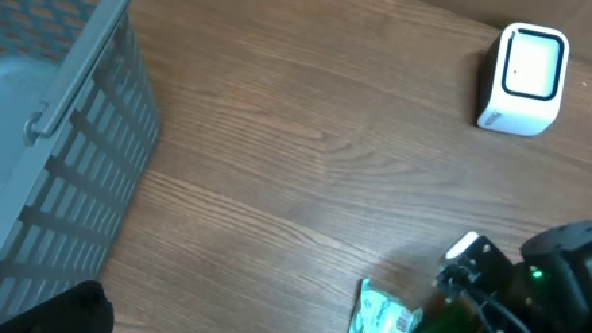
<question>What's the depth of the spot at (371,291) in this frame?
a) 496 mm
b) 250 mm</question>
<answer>a) 496 mm</answer>
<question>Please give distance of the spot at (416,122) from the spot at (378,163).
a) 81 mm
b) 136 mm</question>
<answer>a) 81 mm</answer>
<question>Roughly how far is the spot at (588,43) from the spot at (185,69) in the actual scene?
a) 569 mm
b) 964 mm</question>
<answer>a) 569 mm</answer>
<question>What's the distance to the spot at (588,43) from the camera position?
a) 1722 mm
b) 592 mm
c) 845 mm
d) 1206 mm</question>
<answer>b) 592 mm</answer>
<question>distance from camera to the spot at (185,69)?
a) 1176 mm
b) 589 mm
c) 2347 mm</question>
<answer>b) 589 mm</answer>
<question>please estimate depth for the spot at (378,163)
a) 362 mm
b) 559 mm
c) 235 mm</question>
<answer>b) 559 mm</answer>
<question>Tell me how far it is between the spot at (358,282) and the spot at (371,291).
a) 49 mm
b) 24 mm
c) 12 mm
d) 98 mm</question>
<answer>b) 24 mm</answer>
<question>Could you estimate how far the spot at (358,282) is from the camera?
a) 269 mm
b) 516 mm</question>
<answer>b) 516 mm</answer>
